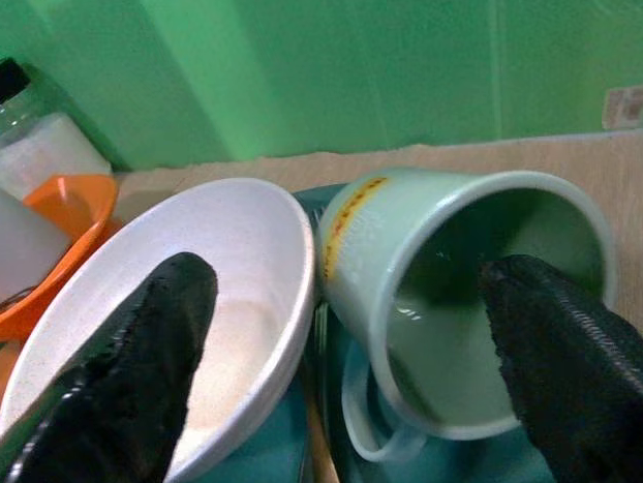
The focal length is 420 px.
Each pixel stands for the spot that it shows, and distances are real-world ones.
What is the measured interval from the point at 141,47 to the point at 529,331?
0.361 m

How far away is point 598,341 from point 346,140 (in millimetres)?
265

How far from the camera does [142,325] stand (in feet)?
0.232

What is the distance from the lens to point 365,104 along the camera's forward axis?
0.285 meters

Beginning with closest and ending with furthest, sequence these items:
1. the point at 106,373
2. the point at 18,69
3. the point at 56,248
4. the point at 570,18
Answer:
the point at 106,373 → the point at 570,18 → the point at 56,248 → the point at 18,69

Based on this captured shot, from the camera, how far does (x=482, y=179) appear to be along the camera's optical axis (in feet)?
0.368

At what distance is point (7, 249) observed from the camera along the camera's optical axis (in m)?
0.291

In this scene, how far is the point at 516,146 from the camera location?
25.7 cm

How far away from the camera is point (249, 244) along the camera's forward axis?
21.1cm

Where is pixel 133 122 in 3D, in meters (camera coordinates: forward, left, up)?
(0.408, 0.183, 0.116)

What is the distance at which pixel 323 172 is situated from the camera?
328 millimetres

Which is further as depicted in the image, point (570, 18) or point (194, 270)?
point (570, 18)

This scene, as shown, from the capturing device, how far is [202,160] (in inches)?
16.06

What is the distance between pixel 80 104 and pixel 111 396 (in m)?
0.451

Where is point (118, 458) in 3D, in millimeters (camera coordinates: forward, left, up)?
(63, 30, -32)

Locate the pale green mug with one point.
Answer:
(444,306)

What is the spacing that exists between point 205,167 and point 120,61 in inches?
4.44

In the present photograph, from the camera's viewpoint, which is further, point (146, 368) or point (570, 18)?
point (570, 18)
